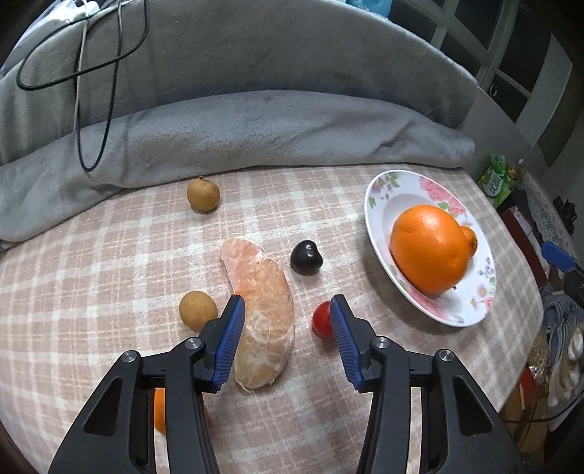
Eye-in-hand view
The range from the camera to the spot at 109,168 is 15.6 centimetres.
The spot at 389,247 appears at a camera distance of 17.7 centimetres.
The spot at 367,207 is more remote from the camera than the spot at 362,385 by 11.5 centimetres.
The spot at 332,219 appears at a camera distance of 20.8 centimetres.
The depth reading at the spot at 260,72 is 18.5 centimetres.
